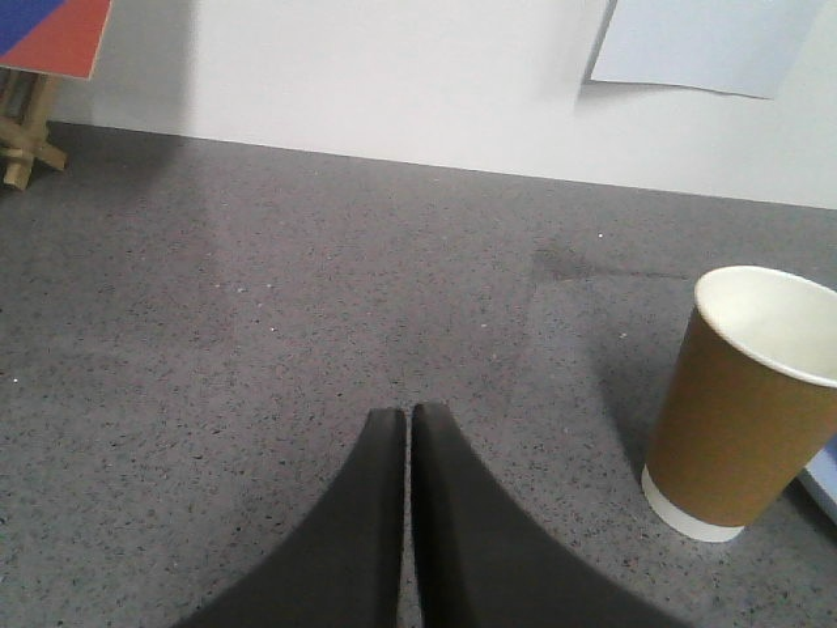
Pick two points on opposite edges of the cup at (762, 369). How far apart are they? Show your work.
Real size ≈ 14.2 cm
Opposite edges: (712, 541), (790, 275)
Apparent size = √((790 - 712)² + (541 - 275)²) = 277 px
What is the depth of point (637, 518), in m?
0.348
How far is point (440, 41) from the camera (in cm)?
60.2
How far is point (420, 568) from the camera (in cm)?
10.5
